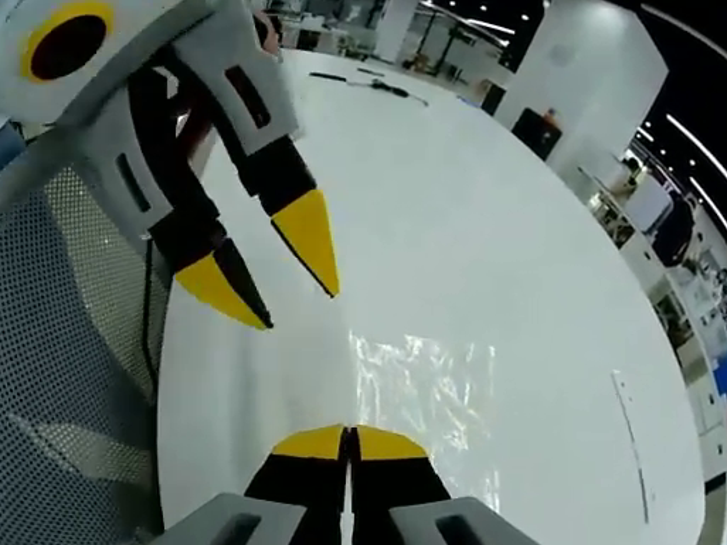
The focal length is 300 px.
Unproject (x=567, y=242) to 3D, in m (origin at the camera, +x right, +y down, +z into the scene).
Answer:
(0.469, -0.071, 0.570)

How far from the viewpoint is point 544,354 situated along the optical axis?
0.31 meters

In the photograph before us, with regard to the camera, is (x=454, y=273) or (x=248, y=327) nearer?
(x=248, y=327)

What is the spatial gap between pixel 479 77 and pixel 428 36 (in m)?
1.23

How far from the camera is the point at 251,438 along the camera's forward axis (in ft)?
0.56

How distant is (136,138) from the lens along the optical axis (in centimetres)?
7.7

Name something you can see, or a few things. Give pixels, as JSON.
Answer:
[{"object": "clear plastic zip bag", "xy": [417, 378]}]

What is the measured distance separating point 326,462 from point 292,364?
0.496 ft

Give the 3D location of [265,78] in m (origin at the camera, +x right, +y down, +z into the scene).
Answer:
(-0.032, -0.065, 0.081)

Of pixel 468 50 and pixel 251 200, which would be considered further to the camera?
pixel 468 50

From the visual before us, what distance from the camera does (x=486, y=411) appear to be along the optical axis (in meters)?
0.24

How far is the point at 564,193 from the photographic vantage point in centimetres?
87.3

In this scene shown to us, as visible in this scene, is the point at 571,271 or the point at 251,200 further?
the point at 571,271

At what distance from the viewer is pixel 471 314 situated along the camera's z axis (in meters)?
0.31

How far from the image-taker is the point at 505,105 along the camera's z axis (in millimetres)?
2309

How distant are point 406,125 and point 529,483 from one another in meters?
0.72

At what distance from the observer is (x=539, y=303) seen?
0.37m

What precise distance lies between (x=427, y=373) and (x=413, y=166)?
0.38 meters
